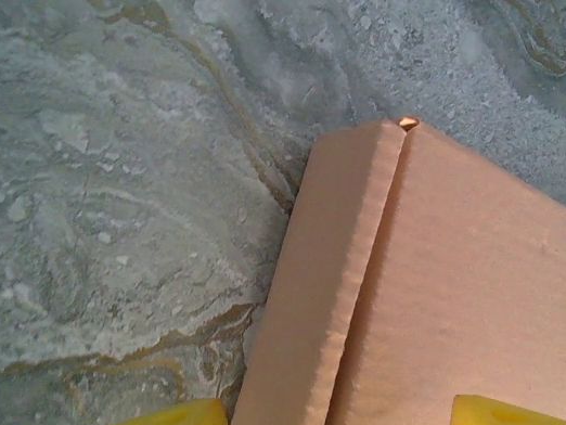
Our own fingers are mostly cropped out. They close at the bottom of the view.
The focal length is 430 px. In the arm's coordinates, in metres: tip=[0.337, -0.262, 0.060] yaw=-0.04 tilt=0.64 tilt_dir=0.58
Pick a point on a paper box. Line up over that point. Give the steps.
Paper box: at (488, 314)
Where the gripper would land: (336, 420)
Error right in the picture ≈ 0.047 m
Error up in the picture ≈ 0.018 m
Picture right, in the arm's axes = (cos(yaw), sin(yaw)) = (cos(-0.04), sin(-0.04)) = (0.999, -0.040)
Picture up, in the arm's axes = (-sin(yaw), cos(yaw)) = (0.040, 0.999)
Move = error right × picture right + error up × picture up = 0.047 × (0.999, -0.040) + 0.018 × (0.040, 0.999) = (0.048, 0.016) m
New position = tip + move = (0.337, -0.262) + (0.048, 0.016) = (0.385, -0.246) m
Length of the move = √(0.048² + 0.016²) = 0.051 m
Lined up before the move (within 0.02 m)? 0.051 ≥ 0.02, so no
